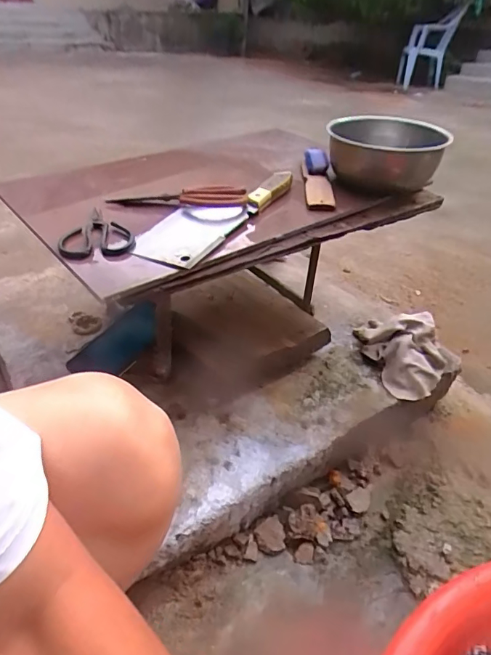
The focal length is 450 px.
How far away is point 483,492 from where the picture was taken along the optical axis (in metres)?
0.771

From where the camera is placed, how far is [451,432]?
88.0 cm

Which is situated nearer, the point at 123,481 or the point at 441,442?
the point at 123,481

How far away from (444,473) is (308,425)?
0.290 m

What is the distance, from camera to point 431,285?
1411 millimetres

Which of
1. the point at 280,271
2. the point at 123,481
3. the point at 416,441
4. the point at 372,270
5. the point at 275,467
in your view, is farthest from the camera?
the point at 372,270

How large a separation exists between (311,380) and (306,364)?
1.31 inches

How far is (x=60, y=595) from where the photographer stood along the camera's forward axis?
0.205 meters

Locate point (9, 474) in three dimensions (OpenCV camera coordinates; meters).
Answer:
(-0.101, 0.063, 0.194)

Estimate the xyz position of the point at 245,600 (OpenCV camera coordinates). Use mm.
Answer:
(0, 351, 582)

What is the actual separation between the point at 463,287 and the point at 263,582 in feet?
3.810

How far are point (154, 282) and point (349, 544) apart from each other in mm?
466

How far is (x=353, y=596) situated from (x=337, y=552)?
0.187 feet

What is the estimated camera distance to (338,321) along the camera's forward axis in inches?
36.44

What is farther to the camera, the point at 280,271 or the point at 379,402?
the point at 280,271

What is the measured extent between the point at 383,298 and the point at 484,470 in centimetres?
60.6

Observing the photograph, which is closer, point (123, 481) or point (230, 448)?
point (123, 481)

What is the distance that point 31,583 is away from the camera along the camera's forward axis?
0.205 m

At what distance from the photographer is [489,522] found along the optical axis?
2.415ft

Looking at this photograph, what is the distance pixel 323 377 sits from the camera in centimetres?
78.1

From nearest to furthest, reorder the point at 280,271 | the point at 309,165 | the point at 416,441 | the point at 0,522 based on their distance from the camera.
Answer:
the point at 0,522 < the point at 309,165 < the point at 416,441 < the point at 280,271

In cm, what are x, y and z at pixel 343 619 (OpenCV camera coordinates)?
(13.0, 38.6, 60.0)

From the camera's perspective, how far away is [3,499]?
188 millimetres
